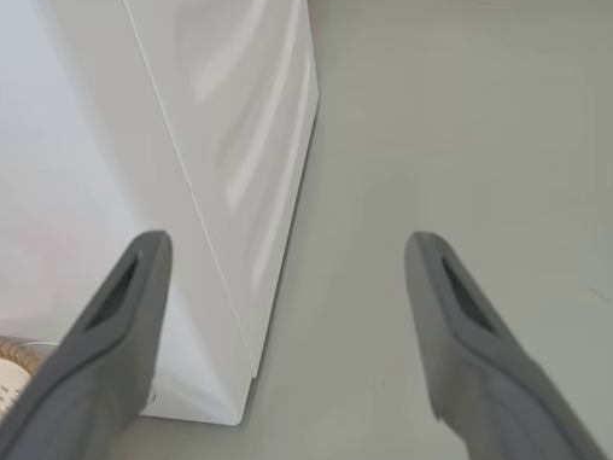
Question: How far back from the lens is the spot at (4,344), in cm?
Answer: 40.5 cm

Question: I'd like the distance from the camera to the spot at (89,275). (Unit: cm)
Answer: 33.5 cm

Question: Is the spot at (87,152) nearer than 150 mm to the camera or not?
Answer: no

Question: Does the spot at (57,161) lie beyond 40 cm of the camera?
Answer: no

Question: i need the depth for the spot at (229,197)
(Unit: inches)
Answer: 16.6 in

